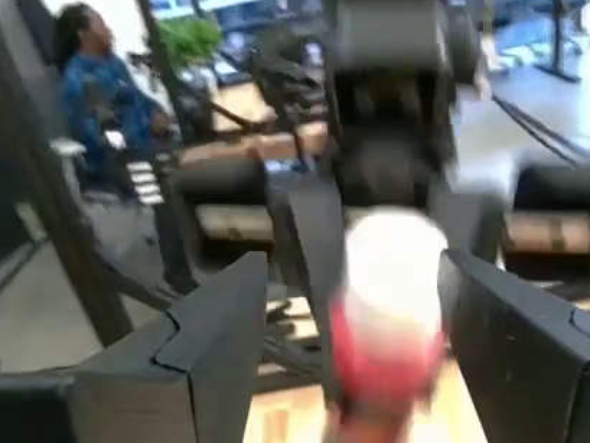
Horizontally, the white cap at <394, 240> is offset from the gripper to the right.
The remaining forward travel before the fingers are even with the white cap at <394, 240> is 2.3 centimeters.
